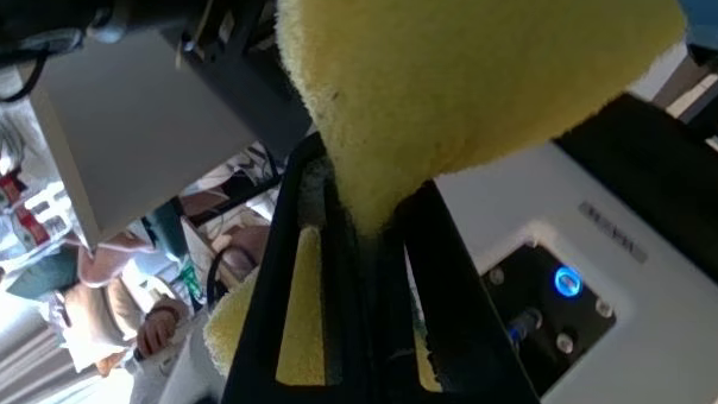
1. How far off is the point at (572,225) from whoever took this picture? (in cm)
Depth: 39.0 centimetres.
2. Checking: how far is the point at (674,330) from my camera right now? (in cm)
Looks like 36.0 centimetres.
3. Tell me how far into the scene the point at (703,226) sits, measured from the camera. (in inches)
Depth: 16.6 inches.
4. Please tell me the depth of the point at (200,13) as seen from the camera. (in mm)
518 millimetres or so.
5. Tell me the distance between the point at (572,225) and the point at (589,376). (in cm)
They're about 8.8 centimetres apart.
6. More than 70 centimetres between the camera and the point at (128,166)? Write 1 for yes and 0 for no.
1
